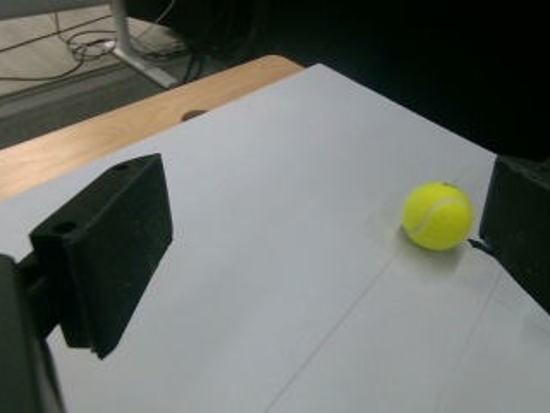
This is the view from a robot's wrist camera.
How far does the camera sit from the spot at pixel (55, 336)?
275 mm
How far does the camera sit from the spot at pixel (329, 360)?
283 mm
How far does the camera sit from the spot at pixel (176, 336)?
284 mm
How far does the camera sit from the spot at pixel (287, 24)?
1489 mm
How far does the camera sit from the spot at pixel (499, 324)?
319 mm
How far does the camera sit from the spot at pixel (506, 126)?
1022 mm
